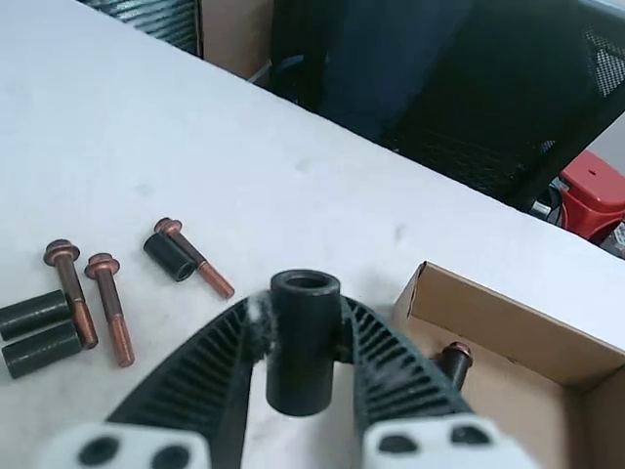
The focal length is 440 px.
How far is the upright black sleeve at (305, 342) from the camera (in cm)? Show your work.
True span: about 2.0 cm
Edge pixels: (271, 341), (345, 345)
Span in the image = sqrt((345 - 271)^2 + (345 - 341)^2) = 74 px
Depth = focal length * true span / span in the image = 440 * 2.0 / 74 = 11.9 cm
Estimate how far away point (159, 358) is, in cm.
25.7
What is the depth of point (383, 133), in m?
0.541
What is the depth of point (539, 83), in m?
0.560
